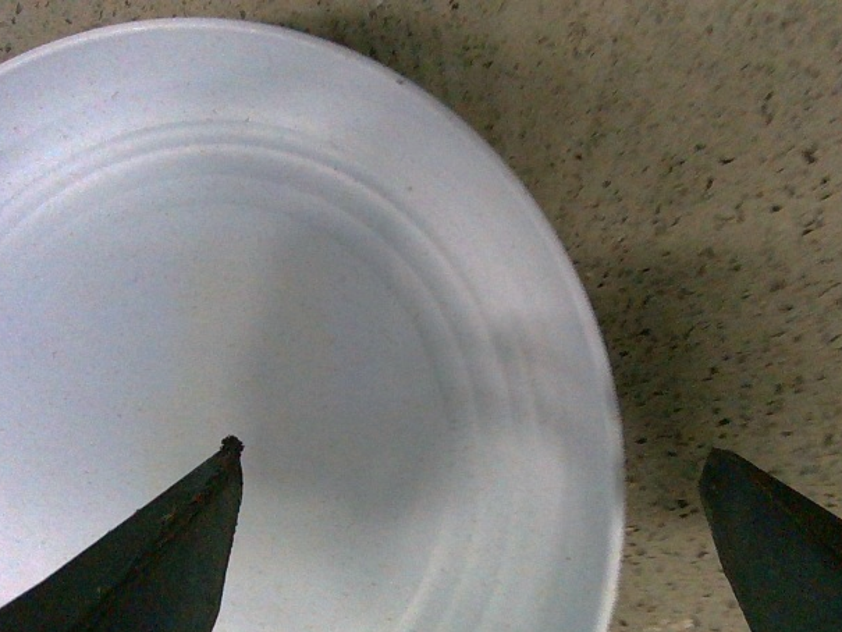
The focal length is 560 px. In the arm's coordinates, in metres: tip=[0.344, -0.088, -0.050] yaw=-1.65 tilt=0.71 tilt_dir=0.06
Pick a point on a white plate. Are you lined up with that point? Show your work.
White plate: pixel (245, 237)
Spot straight below the gripper: (471, 459)
Error right in the image: about -0.060 m
Error up in the image: about 0.055 m
Image right, in the arm's axes = (cos(yaw), sin(yaw)) = (cos(-1.65), sin(-1.65)) = (-0.079, -0.997)
Image up, in the arm's axes = (-sin(yaw), cos(yaw)) = (0.997, -0.079)
Move = error right * image right + error up * image up = -0.060 * (-0.079, -0.997) + 0.055 * (0.997, -0.079) = (0.060, 0.055) m
Target = tip + move = (0.344, -0.088) + (0.060, 0.055) = (0.404, -0.033) m
Length of the move = sqrt(0.060^2 + 0.055^2) = 0.081 m
Lined up (within 0.02 m)? 0.081 >= 0.02, so no
